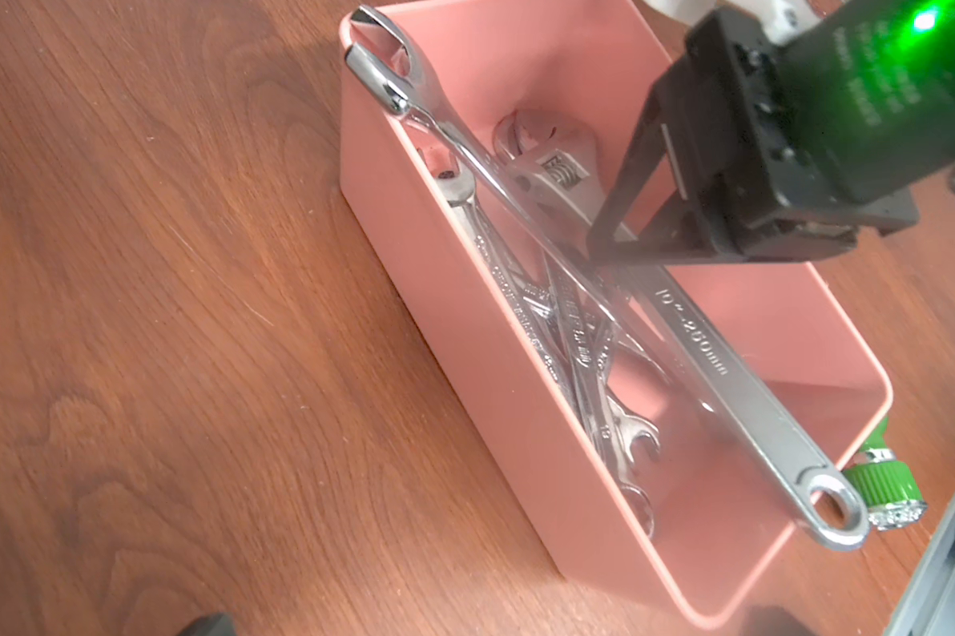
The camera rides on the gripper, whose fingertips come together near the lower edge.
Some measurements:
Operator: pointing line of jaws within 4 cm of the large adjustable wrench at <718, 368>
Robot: no
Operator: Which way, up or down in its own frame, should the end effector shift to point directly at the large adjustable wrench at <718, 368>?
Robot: down
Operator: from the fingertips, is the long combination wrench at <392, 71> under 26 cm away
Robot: yes
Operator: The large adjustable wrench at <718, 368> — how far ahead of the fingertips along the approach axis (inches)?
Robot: 4.6
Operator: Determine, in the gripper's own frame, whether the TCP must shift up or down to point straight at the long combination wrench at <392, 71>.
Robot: up
